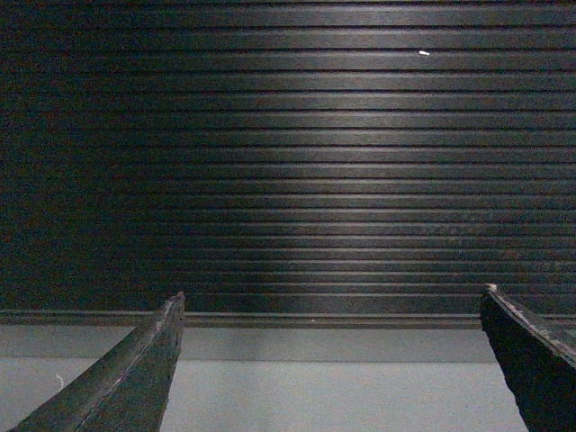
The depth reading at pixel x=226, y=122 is 43.7 cm.
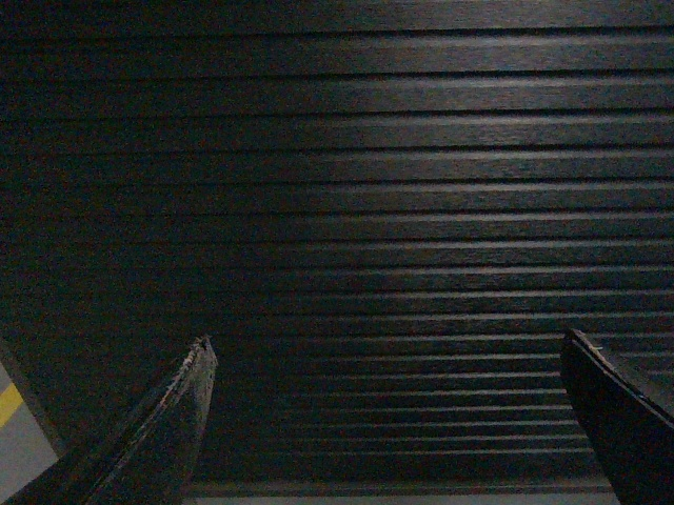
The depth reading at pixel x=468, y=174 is 28.3 cm.
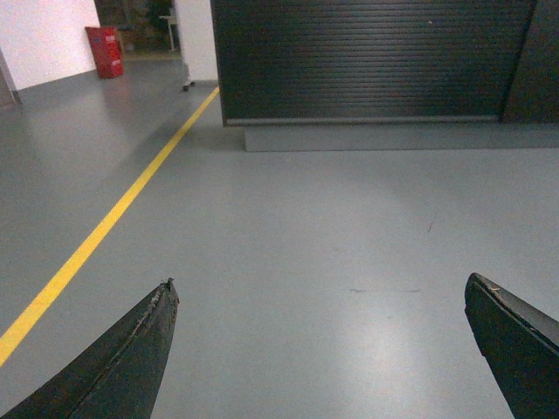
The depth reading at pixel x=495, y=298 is 8.5 cm.
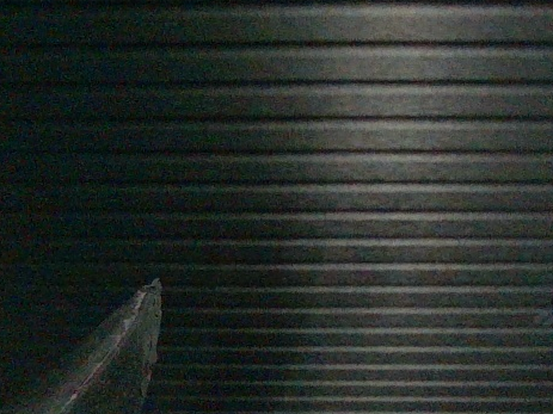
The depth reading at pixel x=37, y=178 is 31.1 cm.
